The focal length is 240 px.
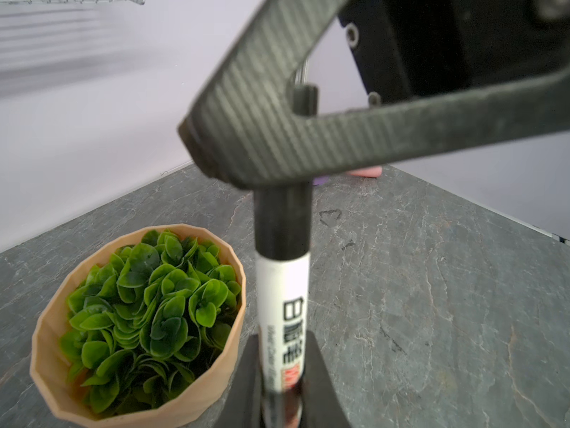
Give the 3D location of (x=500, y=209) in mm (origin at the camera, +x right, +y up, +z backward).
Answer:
(434, 8, -503)

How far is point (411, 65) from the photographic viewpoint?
70 mm

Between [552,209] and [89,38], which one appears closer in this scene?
[89,38]

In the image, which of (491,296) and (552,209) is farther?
(552,209)

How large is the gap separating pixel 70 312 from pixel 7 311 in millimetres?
197

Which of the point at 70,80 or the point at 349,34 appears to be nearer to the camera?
the point at 349,34

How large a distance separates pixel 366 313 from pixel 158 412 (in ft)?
0.82

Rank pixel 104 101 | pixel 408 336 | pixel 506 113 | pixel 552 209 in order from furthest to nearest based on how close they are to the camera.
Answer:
pixel 552 209, pixel 104 101, pixel 408 336, pixel 506 113

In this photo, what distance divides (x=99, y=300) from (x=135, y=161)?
33.4 cm

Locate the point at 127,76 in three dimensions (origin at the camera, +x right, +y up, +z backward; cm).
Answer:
(-25.4, 20.7, -37.2)

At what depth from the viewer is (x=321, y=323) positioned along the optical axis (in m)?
0.29

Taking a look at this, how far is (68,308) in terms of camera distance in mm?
172

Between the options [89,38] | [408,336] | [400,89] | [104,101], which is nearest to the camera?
[400,89]

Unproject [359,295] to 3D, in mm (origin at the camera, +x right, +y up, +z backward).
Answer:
(98, -101, -324)

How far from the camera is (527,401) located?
0.26 m

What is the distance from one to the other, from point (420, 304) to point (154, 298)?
0.32 metres

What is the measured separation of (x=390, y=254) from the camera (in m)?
0.38

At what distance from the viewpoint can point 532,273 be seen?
374 mm

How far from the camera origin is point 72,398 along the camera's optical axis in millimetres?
141

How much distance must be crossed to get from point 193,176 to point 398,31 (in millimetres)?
457

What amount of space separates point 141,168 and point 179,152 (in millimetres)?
81

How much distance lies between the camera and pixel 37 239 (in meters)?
0.34

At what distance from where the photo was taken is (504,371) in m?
0.28
